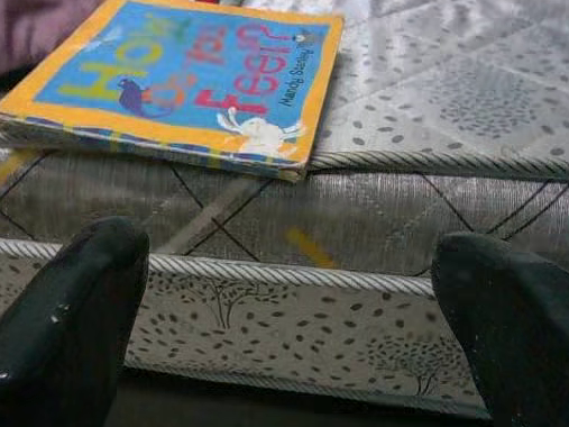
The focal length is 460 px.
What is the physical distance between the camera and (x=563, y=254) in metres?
0.244

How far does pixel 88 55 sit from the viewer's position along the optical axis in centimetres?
29.8

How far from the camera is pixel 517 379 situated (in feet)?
0.239

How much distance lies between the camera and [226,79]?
287 millimetres

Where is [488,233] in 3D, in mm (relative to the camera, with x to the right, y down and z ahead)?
(107, 10, 245)

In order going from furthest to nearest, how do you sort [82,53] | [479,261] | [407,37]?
[407,37]
[82,53]
[479,261]

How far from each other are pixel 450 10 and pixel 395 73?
0.148 meters

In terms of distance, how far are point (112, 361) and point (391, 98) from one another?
0.866 feet

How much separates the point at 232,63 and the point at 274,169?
0.103m

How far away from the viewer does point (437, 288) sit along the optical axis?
10.4cm

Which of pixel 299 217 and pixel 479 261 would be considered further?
pixel 299 217

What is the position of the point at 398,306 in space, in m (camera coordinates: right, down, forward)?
(0.068, 0.055, 0.277)

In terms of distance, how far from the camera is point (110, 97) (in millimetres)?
269

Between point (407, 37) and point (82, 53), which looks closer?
point (82, 53)

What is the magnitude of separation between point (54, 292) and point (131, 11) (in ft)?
1.084

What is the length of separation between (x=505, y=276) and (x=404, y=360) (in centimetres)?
25.9

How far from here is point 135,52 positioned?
303mm

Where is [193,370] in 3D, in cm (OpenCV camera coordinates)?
(-7.4, 12.7, 36.7)

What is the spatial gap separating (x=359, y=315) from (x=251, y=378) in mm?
124

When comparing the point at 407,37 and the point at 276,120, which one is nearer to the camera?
the point at 276,120

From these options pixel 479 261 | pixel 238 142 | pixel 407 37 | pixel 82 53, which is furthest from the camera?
pixel 407 37

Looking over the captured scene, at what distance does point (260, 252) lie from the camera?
0.268 meters

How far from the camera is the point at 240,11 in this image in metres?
0.348
